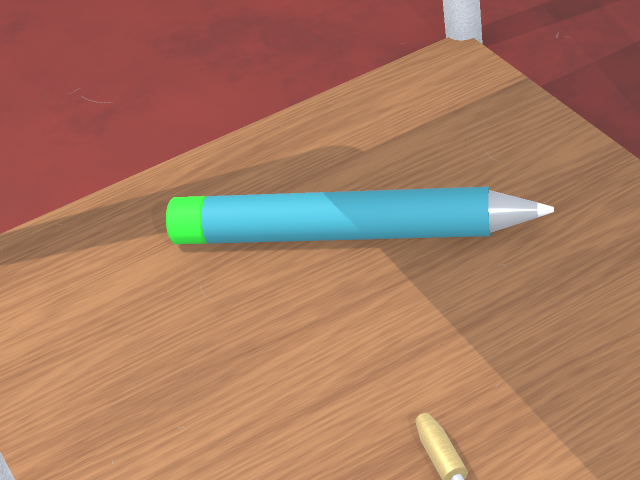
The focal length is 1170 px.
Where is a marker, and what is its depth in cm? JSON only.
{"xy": [346, 215], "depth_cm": 42.2}
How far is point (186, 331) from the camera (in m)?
0.411
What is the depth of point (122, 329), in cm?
41.7
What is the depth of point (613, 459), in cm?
34.5
